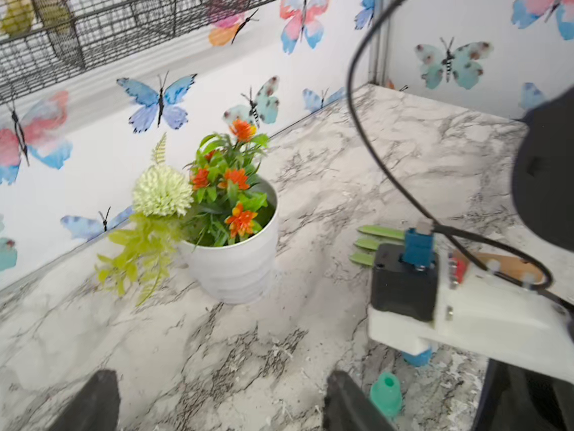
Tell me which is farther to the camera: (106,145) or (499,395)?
(106,145)

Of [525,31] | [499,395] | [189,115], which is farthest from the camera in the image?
[525,31]

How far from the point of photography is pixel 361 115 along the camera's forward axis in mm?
742

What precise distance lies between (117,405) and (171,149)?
0.54 metres

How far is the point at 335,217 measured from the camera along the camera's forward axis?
52.9cm

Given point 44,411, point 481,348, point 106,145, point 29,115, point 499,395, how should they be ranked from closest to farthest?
point 481,348 → point 499,395 → point 44,411 → point 29,115 → point 106,145

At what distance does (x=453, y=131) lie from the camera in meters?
0.68

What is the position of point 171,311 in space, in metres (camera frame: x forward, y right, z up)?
(0.414, -0.146, -0.113)

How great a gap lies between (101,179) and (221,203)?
0.28 metres

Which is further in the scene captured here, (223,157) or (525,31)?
(525,31)

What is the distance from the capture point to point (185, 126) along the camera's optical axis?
580mm

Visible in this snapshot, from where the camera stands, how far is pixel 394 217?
52.7 cm

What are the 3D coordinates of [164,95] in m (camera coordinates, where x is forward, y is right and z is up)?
(0.527, -0.204, 0.186)

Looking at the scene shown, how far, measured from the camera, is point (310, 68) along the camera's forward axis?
742 mm

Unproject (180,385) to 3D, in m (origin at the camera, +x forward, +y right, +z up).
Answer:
(0.355, -0.114, -0.167)

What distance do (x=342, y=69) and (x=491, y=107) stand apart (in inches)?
11.83

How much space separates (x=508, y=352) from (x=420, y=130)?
56.9cm

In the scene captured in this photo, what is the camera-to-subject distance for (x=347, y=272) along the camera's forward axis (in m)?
0.46

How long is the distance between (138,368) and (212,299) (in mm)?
112

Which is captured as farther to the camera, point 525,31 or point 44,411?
point 525,31

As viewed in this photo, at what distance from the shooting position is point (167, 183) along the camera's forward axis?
0.32 metres

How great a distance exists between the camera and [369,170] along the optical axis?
607 mm

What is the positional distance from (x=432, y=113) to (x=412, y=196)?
0.27 meters
